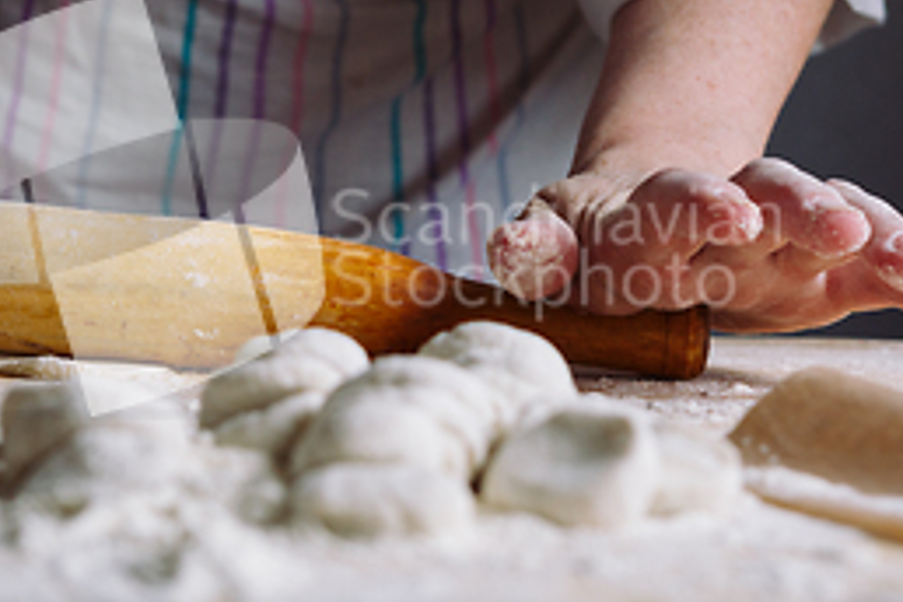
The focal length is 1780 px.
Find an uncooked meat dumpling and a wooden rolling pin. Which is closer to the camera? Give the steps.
Uncooked meat dumpling: pixel (383, 498), depth ≈ 44.5 cm
Wooden rolling pin: pixel (148, 288), depth ≈ 69.0 cm
Comparison: 44.5 < 69.0
Closer: uncooked meat dumpling
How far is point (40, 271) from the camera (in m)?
0.691
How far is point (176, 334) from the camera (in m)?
0.694
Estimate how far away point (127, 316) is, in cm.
69.2
